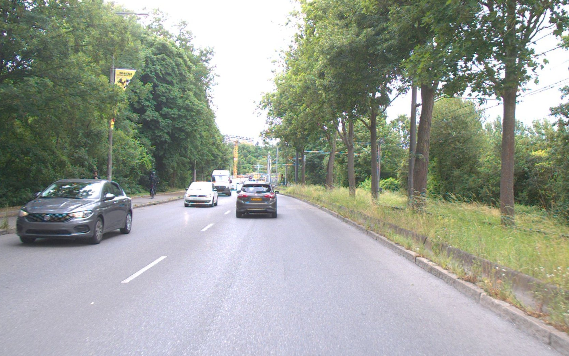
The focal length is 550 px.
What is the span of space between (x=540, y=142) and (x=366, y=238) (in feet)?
107

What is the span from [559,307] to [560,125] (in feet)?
109

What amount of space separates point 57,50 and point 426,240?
17.2 m

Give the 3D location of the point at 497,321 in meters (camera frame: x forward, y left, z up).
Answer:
(6.10, -2.41, -1.55)

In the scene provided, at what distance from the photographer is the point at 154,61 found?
49177 mm

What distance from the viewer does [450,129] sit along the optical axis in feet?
157

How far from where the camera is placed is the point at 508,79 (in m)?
12.6

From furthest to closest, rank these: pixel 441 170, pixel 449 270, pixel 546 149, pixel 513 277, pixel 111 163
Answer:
pixel 441 170 > pixel 546 149 > pixel 111 163 > pixel 449 270 > pixel 513 277

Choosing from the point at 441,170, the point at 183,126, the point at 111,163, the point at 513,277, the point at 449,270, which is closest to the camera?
the point at 513,277

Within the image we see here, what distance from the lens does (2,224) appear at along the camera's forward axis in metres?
17.0

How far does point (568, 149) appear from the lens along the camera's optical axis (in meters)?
34.6

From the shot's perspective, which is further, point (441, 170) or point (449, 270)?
point (441, 170)

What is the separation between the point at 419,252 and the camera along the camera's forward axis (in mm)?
10619

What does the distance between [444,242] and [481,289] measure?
3236mm

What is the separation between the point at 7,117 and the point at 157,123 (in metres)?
26.9

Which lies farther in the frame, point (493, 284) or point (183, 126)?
point (183, 126)

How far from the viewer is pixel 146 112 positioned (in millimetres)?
48932

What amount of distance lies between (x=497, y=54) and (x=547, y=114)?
26146mm

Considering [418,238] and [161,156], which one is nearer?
[418,238]

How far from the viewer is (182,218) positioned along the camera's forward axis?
22.6 meters

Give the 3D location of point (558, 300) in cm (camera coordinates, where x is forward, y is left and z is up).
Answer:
(535, -272, -116)

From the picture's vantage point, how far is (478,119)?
5022 centimetres

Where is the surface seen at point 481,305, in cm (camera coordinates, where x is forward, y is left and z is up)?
(693, -253, -155)
